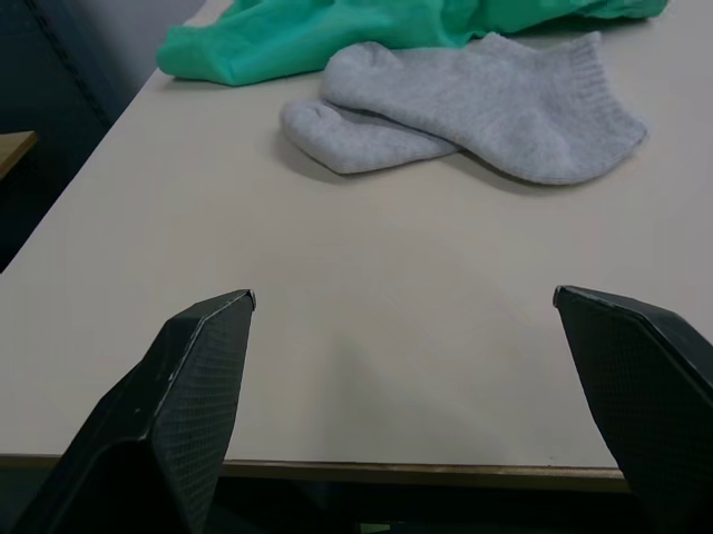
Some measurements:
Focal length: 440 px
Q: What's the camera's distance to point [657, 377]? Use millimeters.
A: Close to 65 mm.
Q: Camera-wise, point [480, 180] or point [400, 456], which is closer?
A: Point [400, 456] is nearer the lens.
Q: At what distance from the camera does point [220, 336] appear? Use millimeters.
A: Looks like 78 mm.
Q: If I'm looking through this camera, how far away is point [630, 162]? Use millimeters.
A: Maybe 201 mm.
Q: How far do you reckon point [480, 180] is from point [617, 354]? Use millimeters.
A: I get 145 mm.
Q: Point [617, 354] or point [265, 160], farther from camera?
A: That's point [265, 160].
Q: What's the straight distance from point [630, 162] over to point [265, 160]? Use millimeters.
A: I get 189 mm.
